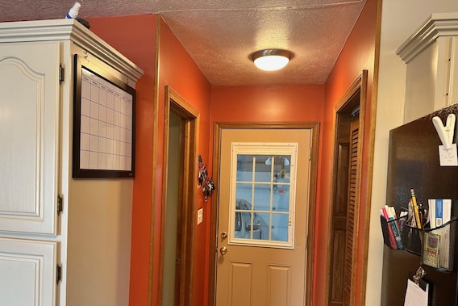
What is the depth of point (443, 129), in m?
0.992
